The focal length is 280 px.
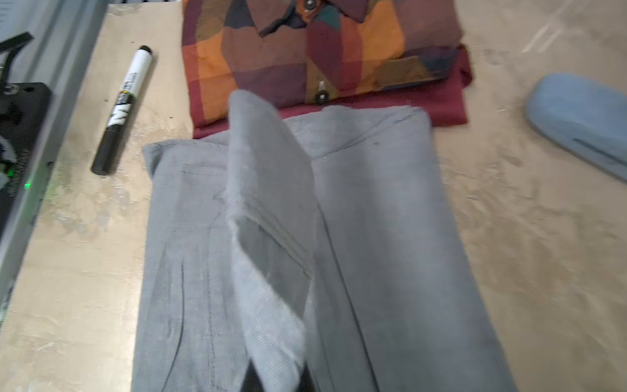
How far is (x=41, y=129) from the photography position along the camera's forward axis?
9.50 inches

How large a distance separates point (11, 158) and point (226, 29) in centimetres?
22.4

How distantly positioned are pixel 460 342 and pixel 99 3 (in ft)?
1.704

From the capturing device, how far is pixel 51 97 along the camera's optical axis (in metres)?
0.256

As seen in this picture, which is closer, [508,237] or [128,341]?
[128,341]

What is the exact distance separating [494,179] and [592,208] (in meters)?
0.078

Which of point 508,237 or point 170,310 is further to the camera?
point 508,237

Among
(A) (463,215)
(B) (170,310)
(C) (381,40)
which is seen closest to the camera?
(B) (170,310)

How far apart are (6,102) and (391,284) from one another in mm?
389

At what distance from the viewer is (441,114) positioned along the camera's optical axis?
27.3 centimetres

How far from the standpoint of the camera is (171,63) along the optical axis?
28.8 centimetres

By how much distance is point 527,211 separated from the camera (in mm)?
265

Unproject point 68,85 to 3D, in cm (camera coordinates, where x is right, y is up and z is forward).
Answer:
(-26.7, 11.2, 26.4)

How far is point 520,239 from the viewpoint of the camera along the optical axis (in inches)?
10.01

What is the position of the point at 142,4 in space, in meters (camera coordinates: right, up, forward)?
(-0.220, 0.230, 0.320)

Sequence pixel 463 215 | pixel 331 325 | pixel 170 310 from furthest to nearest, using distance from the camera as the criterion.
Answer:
pixel 463 215, pixel 331 325, pixel 170 310

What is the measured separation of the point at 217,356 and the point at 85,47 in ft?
1.149

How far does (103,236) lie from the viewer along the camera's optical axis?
0.694 ft

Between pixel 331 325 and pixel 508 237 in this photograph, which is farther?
pixel 508 237

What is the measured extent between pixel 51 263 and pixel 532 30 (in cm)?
54.9

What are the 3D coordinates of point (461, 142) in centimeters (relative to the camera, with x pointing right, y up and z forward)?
(13.8, 4.9, 28.7)

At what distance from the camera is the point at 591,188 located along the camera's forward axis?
11.08 inches

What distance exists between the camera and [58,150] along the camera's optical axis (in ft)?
0.775
